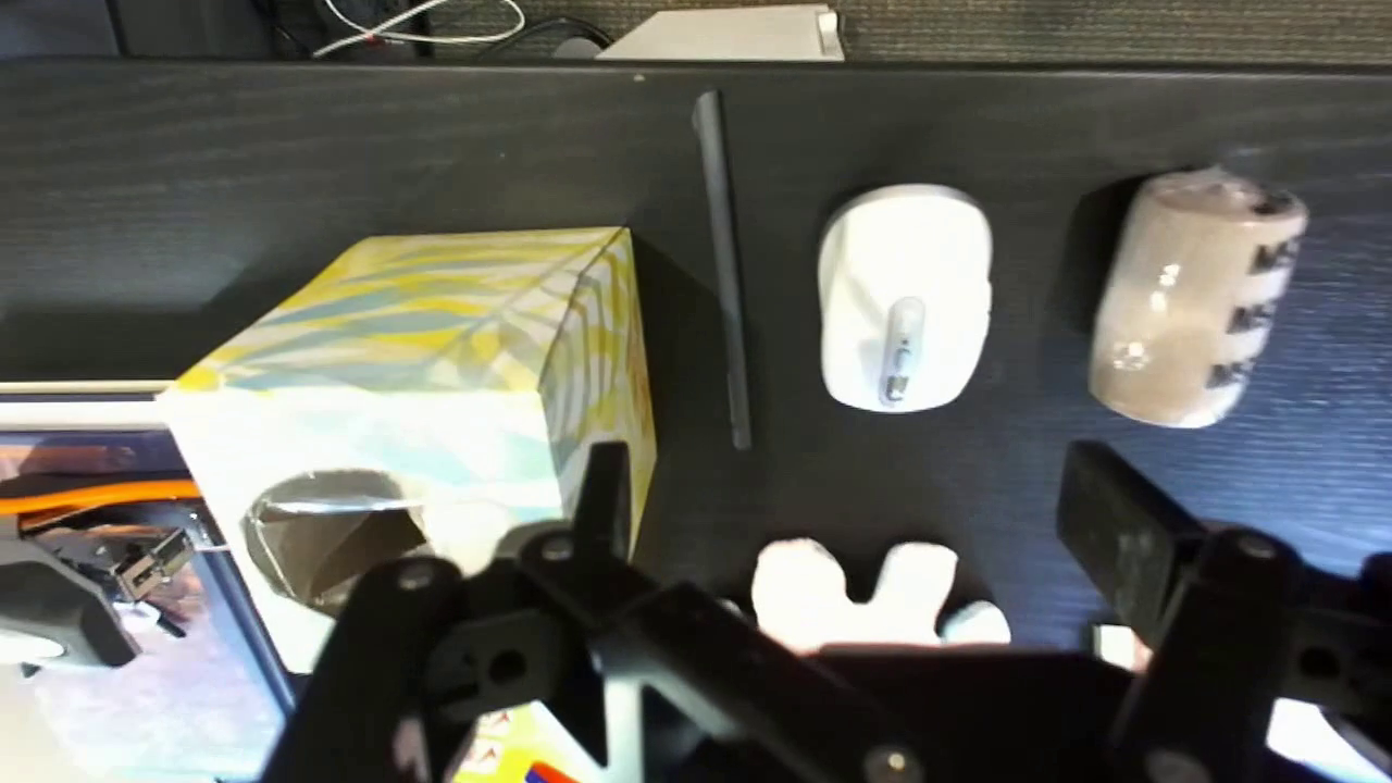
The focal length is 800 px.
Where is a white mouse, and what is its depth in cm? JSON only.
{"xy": [946, 261], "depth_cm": 27.3}
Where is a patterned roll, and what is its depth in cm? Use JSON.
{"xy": [1191, 299], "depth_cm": 26.0}
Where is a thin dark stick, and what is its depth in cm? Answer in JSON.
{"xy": [723, 273], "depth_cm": 31.3}
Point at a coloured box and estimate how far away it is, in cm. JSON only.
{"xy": [435, 310], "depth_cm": 25.0}
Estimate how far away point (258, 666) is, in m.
0.404
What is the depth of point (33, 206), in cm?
33.9
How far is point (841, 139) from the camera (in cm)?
28.8
